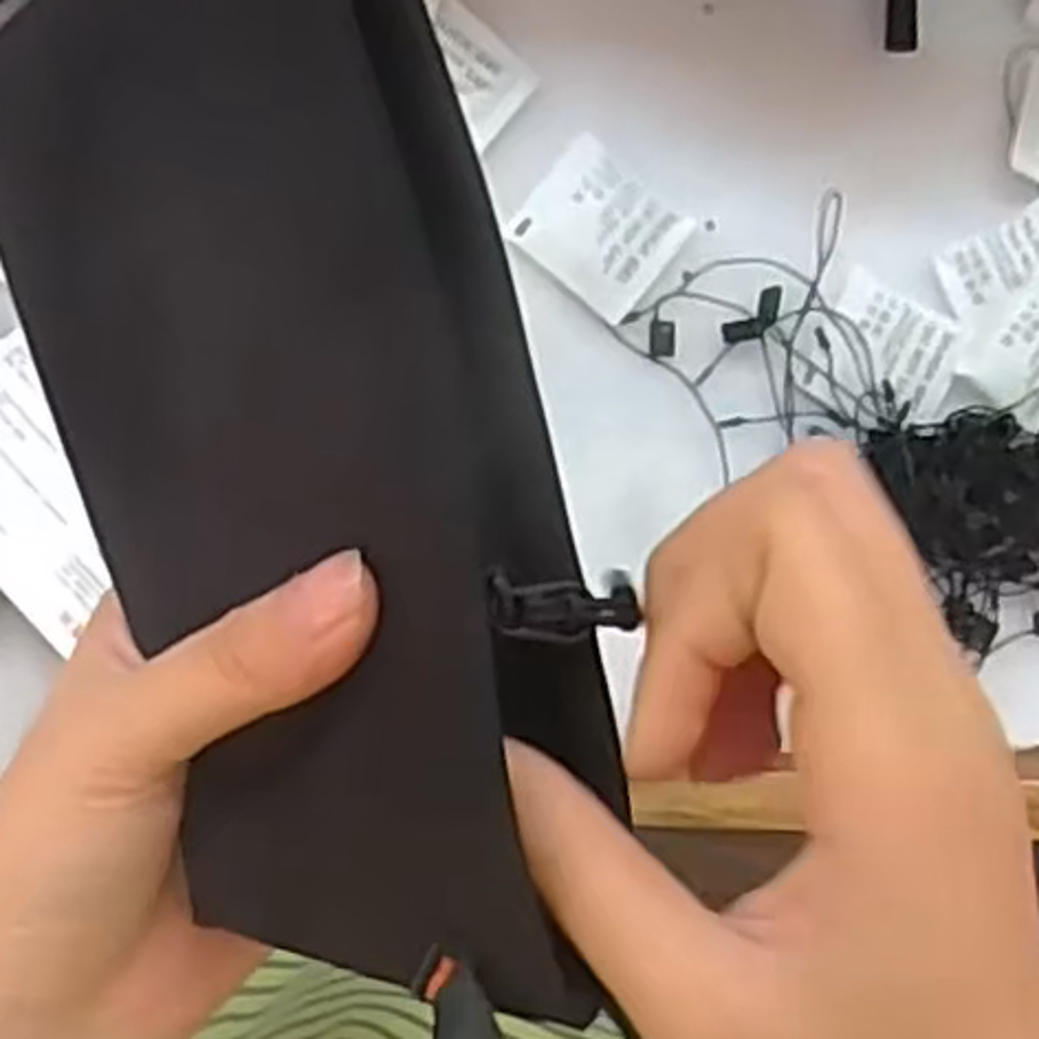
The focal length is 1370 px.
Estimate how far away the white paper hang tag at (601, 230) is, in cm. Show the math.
Opposite edges: (539, 181), (659, 282)
Real span ≈ 4.4 cm
Span in pixels = √((659 − 539)² + (282 − 181)²) = 157 px
Depth = focal length × real span / span in pixels = 1370 × 4.4 / 157 = 38.4 cm
